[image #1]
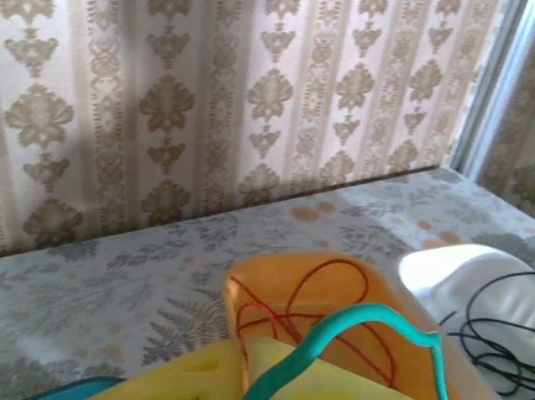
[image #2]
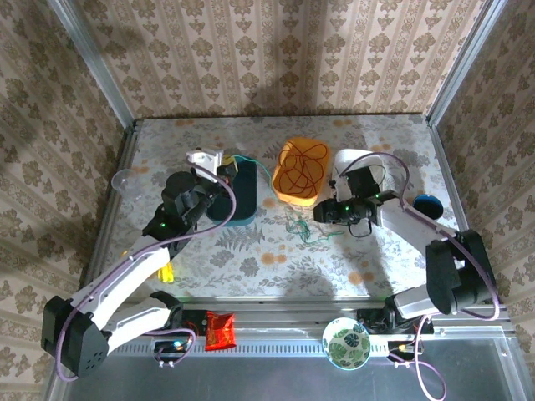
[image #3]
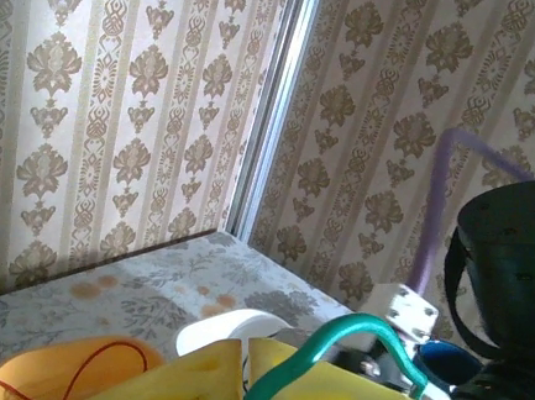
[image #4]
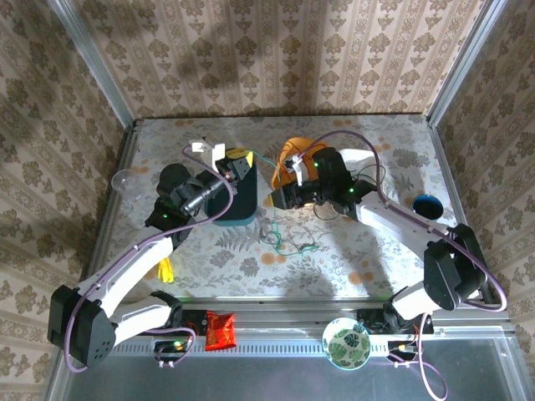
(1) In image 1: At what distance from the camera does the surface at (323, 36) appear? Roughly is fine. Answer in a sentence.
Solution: The estimated depth of the surface at (323, 36) from the camera is 62 centimeters.
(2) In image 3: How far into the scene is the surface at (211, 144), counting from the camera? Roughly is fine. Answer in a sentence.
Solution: The camera is separated from the surface at (211, 144) by 82 centimeters.
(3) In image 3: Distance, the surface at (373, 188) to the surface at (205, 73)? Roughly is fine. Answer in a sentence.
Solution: The segment joining the surface at (373, 188) and the surface at (205, 73) has a length of 33 centimeters.
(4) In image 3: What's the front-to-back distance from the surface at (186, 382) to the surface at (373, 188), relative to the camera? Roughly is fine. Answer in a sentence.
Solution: The depth of the surface at (373, 188) minus the depth of the surface at (186, 382) comes out to 73 centimeters.
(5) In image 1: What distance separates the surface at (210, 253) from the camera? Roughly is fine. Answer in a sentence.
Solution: From where the picture was taken, the surface at (210, 253) is about 59 centimeters away.
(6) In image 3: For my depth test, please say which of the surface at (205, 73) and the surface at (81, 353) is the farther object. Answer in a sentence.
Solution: Looking at the surface at (205, 73) and the surface at (81, 353), the one further back is the surface at (205, 73).
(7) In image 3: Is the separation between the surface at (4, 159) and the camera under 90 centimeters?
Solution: yes
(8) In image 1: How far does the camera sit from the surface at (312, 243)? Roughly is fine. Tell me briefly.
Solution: The camera depth at the surface at (312, 243) is 63 centimeters.
